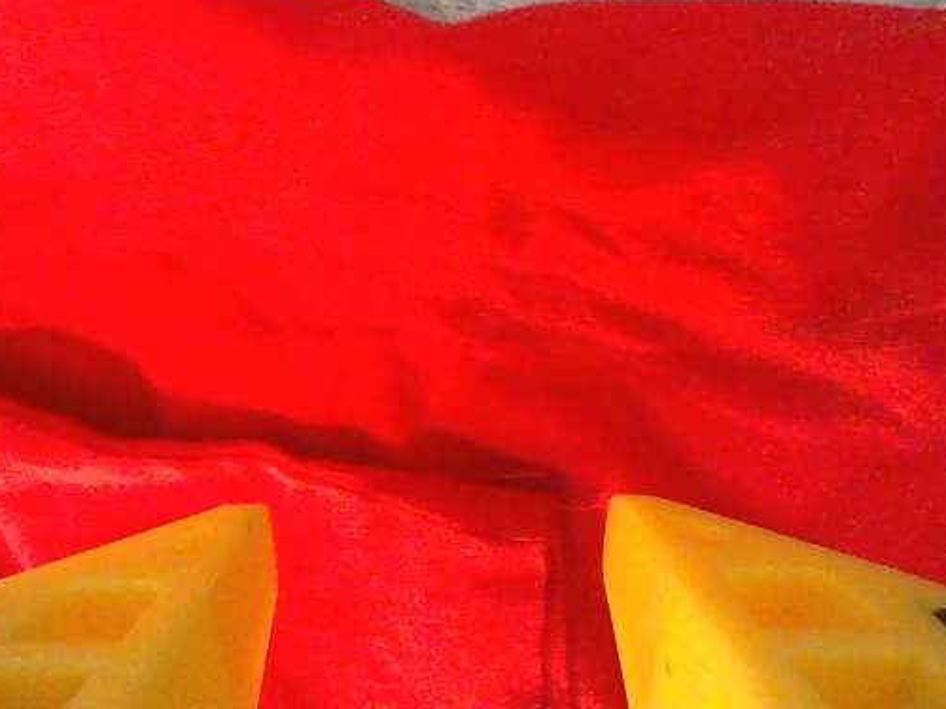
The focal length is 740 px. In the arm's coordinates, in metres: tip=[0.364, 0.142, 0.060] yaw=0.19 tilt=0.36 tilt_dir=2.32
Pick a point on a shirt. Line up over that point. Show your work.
Shirt: pixel (430, 275)
Spot straight below the gripper: (482, 424)
Offset right in the image ≈ -0.008 m
Offset up in the image ≈ 0.028 m
Image right, in the arm's axes = (cos(yaw), sin(yaw)) = (cos(0.19), sin(0.19)) = (0.982, 0.189)
Image up, in the arm's axes = (-sin(yaw), cos(yaw)) = (-0.189, 0.982)
Move = offset right × image right + offset up × image up = -0.008 × (0.982, 0.189) + 0.028 × (-0.189, 0.982) = (-0.013, 0.026) m
Target = tip + move = (0.364, 0.142) + (-0.013, 0.026) = (0.351, 0.168) m
Distance to move = √((-0.013)² + 0.026²) = 0.029 m
Lined up to begin with (within 0.02 m)? 0.029 ≥ 0.02, so no
